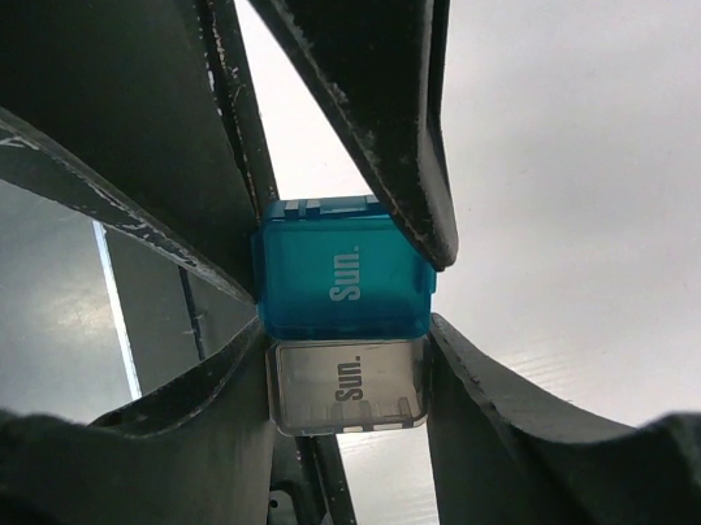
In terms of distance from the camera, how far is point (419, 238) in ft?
0.327

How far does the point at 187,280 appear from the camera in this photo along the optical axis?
387mm

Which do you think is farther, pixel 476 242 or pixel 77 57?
pixel 476 242

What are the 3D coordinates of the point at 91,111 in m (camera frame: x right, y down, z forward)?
(-0.037, -0.022, 0.072)

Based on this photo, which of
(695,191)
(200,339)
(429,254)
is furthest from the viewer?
(200,339)

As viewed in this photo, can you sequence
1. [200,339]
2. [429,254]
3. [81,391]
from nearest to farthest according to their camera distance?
[429,254], [200,339], [81,391]

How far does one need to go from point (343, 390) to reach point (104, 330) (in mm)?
342

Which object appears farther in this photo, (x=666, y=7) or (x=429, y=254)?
(x=666, y=7)

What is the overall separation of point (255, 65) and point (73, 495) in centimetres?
36.9

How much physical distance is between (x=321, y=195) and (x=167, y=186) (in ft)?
0.930

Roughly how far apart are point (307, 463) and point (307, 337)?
0.281m

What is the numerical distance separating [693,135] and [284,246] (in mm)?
297

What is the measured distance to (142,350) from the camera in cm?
39.8

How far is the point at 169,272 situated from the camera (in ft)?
1.280

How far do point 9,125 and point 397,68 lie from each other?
5.0 centimetres

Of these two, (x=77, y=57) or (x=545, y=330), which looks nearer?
(x=77, y=57)

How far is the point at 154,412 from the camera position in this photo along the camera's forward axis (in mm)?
76

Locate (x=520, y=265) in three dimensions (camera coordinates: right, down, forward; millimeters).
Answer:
(110, 2, 327)

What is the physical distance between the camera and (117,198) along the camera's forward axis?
8.3cm

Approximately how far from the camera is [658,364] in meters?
0.307

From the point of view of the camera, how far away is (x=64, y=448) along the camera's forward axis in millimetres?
43

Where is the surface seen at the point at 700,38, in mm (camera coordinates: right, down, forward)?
(208, -134, 298)

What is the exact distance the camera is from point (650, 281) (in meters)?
0.308
